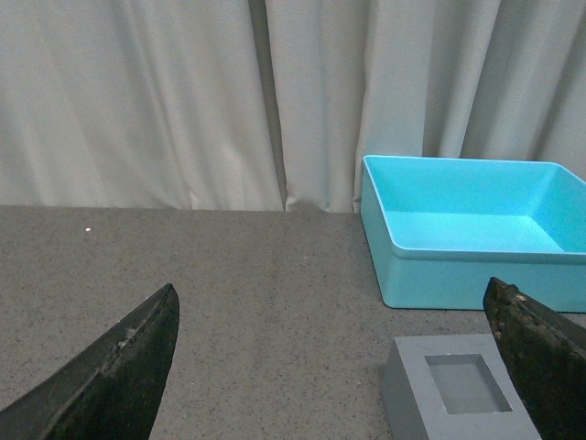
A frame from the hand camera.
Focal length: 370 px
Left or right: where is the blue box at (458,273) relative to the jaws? Right.
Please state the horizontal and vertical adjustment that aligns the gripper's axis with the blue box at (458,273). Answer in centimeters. 17.7 cm right, then 18.0 cm down.
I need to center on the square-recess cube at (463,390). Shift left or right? Right.
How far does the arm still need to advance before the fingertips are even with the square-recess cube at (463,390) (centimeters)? 10.9 cm.
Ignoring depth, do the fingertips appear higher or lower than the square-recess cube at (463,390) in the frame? Higher.
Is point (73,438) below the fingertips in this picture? Yes.
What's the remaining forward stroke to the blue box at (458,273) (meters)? 0.247 m.
